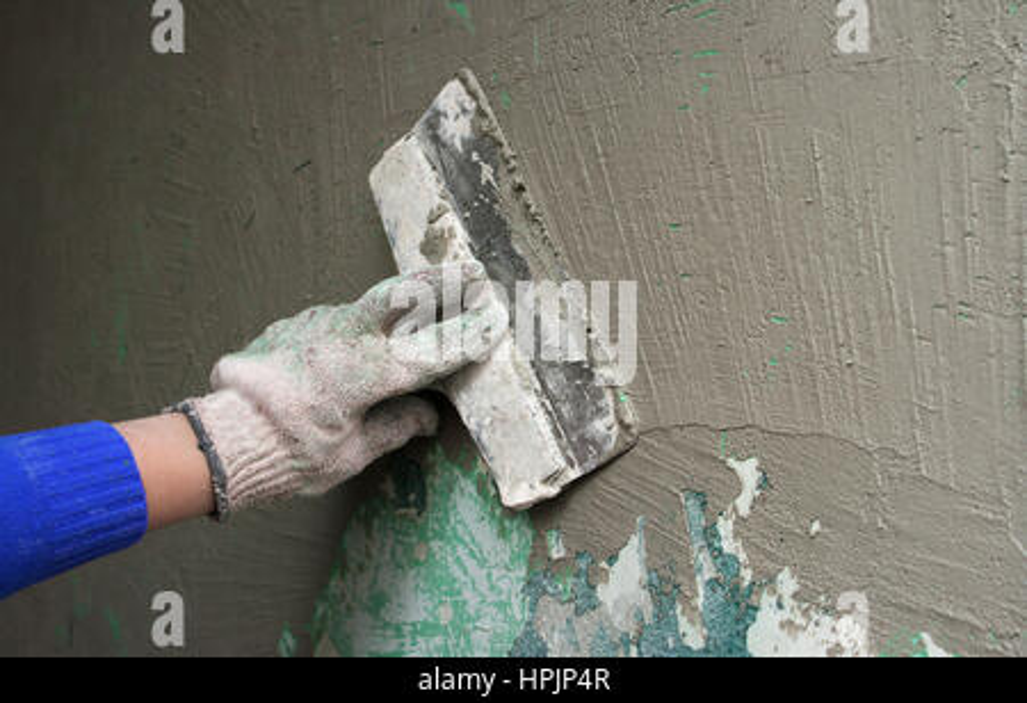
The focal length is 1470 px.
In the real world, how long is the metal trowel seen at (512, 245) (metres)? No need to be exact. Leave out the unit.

0.24

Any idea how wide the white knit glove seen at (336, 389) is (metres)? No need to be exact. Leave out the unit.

0.10

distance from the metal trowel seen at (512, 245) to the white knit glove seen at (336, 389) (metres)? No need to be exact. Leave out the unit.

0.14

